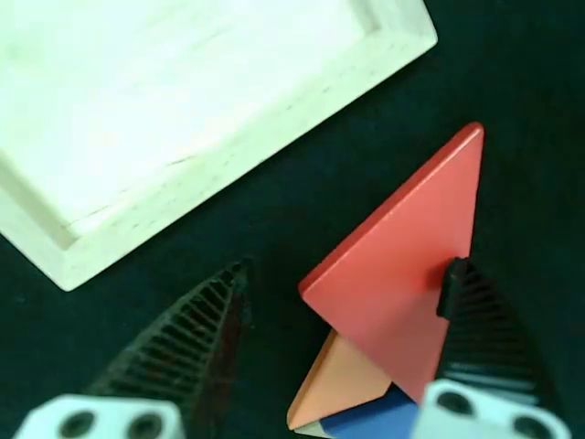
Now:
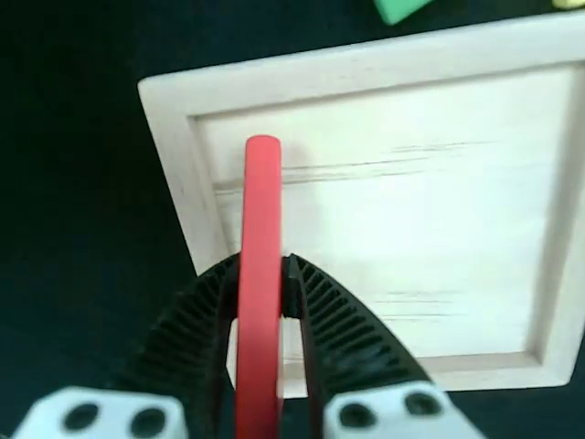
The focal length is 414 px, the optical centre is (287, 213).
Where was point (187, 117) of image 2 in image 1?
out of view
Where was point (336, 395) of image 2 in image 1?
on the gripper
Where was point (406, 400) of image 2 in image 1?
on the gripper
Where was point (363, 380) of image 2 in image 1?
on the gripper
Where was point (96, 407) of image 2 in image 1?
on the gripper
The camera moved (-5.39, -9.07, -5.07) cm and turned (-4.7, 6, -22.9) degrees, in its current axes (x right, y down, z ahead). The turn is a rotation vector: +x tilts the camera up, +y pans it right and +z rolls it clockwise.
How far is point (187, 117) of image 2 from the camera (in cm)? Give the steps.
Same point in image 1: out of view, so can't triangulate
Estimated depth ≈ 11.8 cm
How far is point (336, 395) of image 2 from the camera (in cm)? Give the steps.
Same point in image 1: it moves with the camera, so can't triangulate
Estimated depth ≈ 8.0 cm
